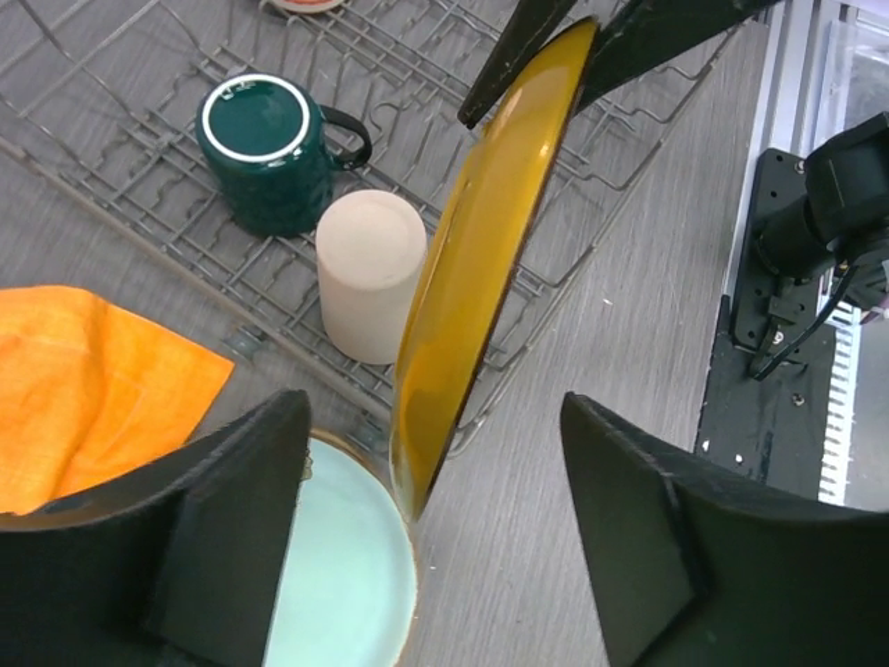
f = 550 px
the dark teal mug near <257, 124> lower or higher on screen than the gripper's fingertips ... higher
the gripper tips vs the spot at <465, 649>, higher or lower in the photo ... higher
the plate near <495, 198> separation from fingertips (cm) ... 6.4
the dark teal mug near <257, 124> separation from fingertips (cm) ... 28.8
